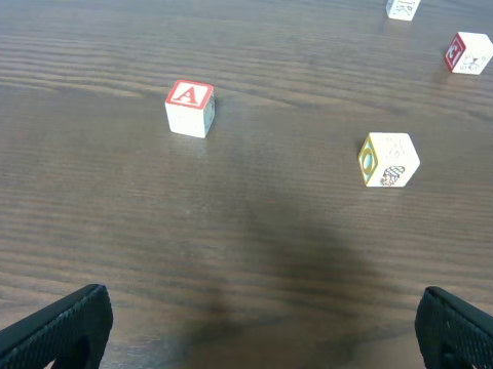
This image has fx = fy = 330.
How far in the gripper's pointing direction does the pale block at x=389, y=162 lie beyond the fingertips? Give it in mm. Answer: 143 mm
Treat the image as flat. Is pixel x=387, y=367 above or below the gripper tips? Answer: below
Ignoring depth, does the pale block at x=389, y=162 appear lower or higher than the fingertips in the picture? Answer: higher
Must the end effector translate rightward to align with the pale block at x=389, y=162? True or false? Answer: true
